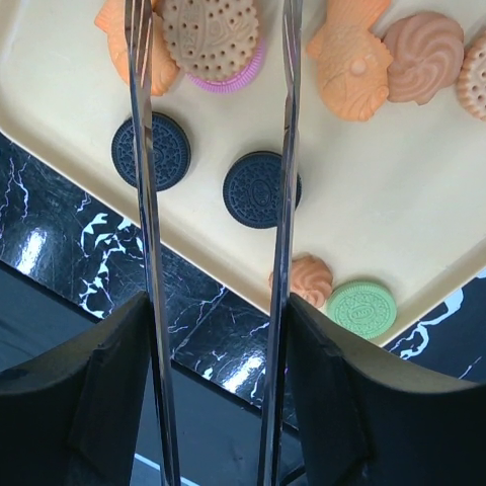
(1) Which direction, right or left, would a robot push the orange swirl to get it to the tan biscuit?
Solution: left
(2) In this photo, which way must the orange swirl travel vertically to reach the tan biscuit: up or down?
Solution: up
